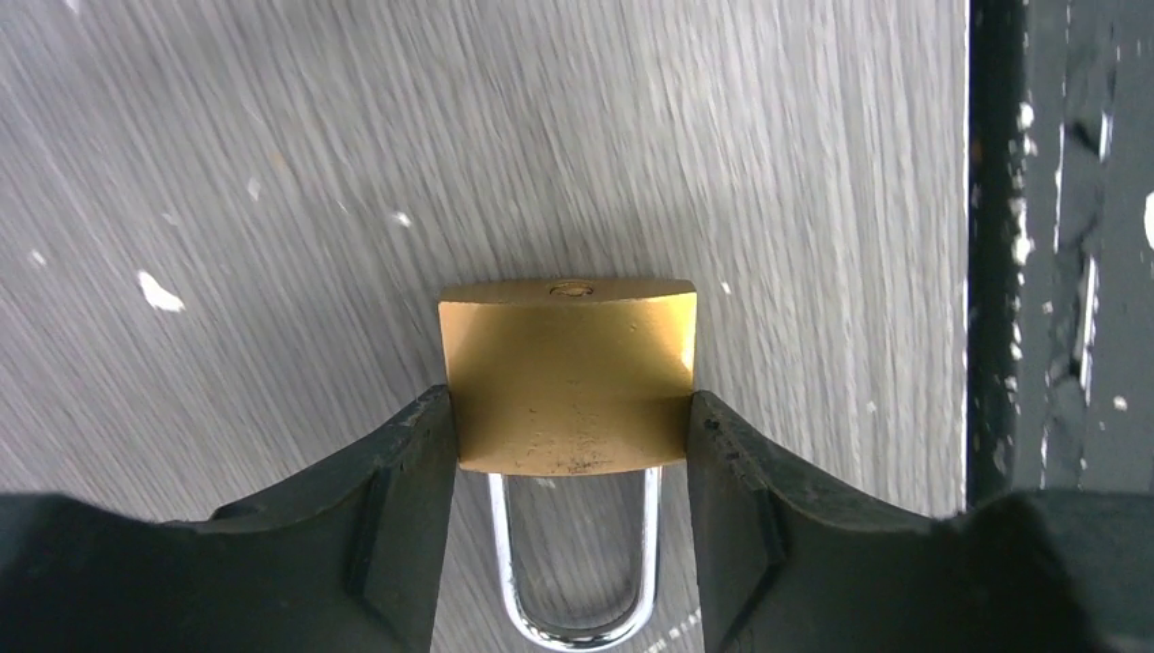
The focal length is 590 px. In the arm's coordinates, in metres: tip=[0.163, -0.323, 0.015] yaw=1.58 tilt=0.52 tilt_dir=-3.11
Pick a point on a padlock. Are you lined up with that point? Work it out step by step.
Padlock: at (570, 347)
Spot straight below the gripper: (566, 400)
Gap right in the image ≈ 0.001 m
Gap up in the image ≈ 0.021 m
Image right, in the arm's axes = (cos(yaw), sin(yaw)) = (cos(1.58), sin(1.58)) = (-0.009, 1.000)
Image up, in the arm's axes = (-sin(yaw), cos(yaw)) = (-1.000, -0.009)
Move = gap right × image right + gap up × image up = 0.001 × (-0.009, 1.000) + 0.021 × (-1.000, -0.009) = (-0.021, 0.001) m
New position = tip + move = (0.163, -0.323) + (-0.021, 0.001) = (0.142, -0.322) m
Length of the move = √((-0.021)² + 0.001²) = 0.021 m
Lined up (within 0.02 m)? 0.021 ≥ 0.02, so no
